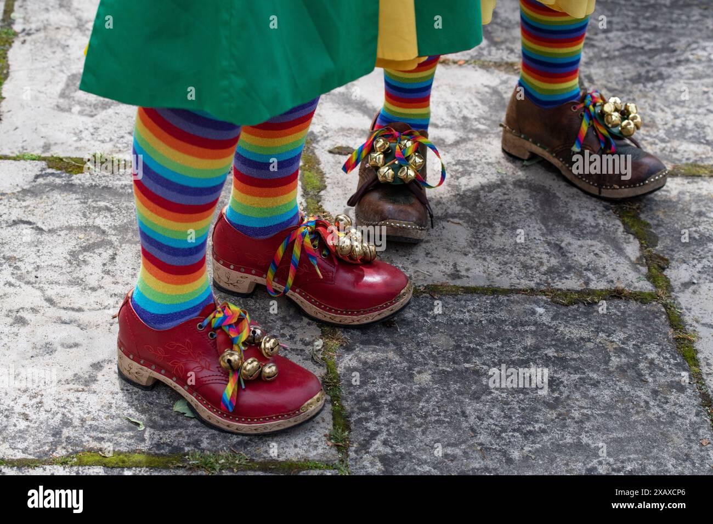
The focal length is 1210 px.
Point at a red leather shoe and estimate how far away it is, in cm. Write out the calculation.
Pixel: (220, 370)
Endpoints: (119, 331), (321, 407)
Size in pixels = √((321 - 119)² + (407 - 331)²) = 216 px
Real size ≈ 25.3 cm
Distance = focal length × real size / size in pixels = 1210 × 25.3 / 216 = 141.7 cm
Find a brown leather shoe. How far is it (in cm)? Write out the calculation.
Pixel: (597, 142)
Endpoints: (507, 113), (665, 176)
Size in pixels = √((665 - 507)² + (176 - 113)²) = 170 px
Real size ≈ 26.2 cm
Distance = focal length × real size / size in pixels = 1210 × 26.2 / 170 = 186.5 cm
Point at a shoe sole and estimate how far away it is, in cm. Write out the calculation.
Pixel: (205, 410)
Endpoints: (120, 375), (311, 417)
Size in pixels = √((311 - 120)² + (417 - 375)²) = 196 px
Real size ≈ 23.0 cm
Distance = focal length × real size / size in pixels = 1210 × 23.0 / 196 = 142.0 cm
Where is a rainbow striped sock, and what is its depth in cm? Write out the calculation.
Pixel: (176, 208)
Endpoints: (165, 328), (185, 109)
Size in pixels = √((185 - 165)² + (328 - 109)²) = 220 px
Real size ≈ 24.0 cm
Distance = focal length × real size / size in pixels = 1210 × 24.0 / 220 = 132.0 cm
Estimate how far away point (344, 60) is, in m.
1.274
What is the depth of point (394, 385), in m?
1.498
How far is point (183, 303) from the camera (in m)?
1.410
